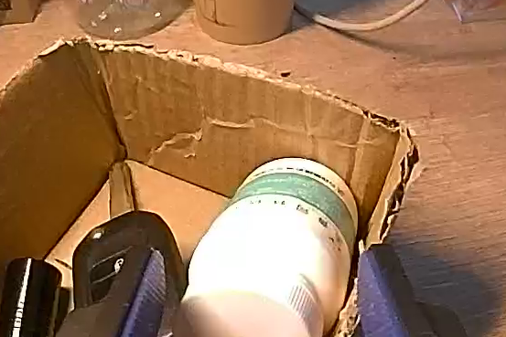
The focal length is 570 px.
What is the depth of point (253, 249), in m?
0.130
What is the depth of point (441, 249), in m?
0.210
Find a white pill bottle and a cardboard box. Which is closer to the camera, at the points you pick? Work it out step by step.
White pill bottle: at (270, 265), depth ≈ 12.5 cm
Cardboard box: at (21, 174), depth ≈ 18.6 cm
Depths: 12.5 < 18.6
Closer to the camera: white pill bottle
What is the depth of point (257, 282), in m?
0.119
